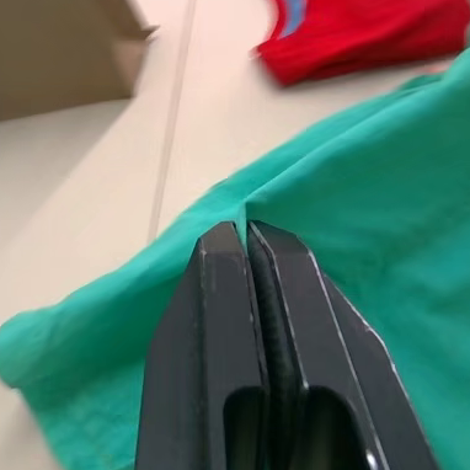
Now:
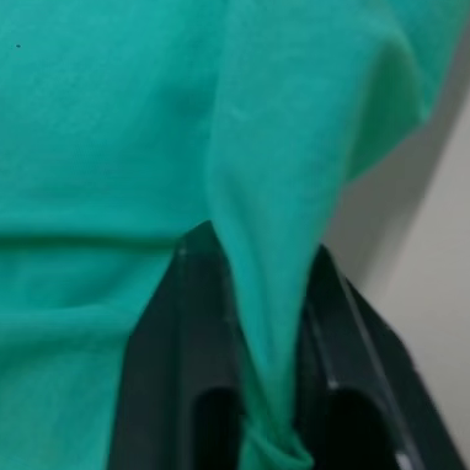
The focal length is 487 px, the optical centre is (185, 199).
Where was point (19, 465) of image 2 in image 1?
out of view
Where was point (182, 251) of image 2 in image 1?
on the gripper
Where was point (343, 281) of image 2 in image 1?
on the gripper
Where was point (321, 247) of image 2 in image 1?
on the gripper
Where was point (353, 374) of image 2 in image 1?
on the gripper
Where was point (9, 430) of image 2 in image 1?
out of view
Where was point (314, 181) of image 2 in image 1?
out of view
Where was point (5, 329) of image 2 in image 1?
out of view
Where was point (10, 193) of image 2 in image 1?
out of view
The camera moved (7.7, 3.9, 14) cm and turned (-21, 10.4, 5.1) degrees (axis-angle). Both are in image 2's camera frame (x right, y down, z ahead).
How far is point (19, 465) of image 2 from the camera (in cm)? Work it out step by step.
Same point in image 1: out of view, so can't triangulate
Depth by eye ≈ 8.6 cm
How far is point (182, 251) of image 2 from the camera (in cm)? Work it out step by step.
Same point in image 1: it moves with the camera, so can't triangulate
Depth by eye ≈ 6.9 cm
